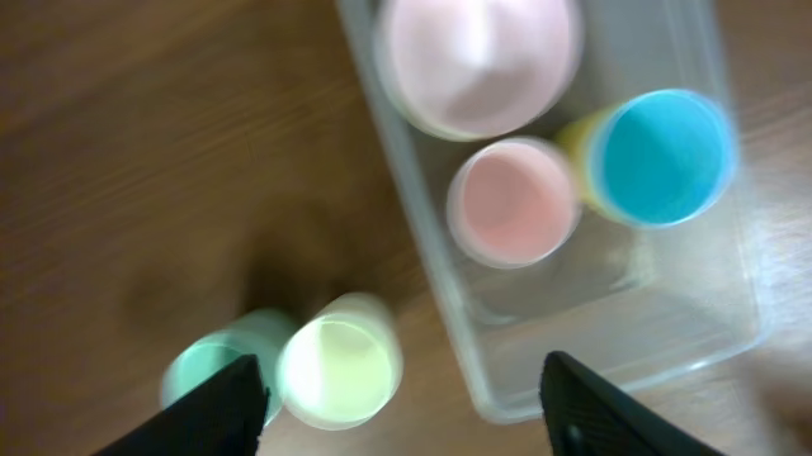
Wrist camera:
jaw tips to the container at pixel (343,359) forward along the approach axis: 14.6 centimeters
hand lateral shift for the teal cup at pixel (258,335): 10.7 centimeters left
fingertip plane to the teal cup at pixel (258,335): 15.9 centimeters
the pink cup at pixel (514,208) ahead of fingertips along the tool axis: 16.7 centimeters
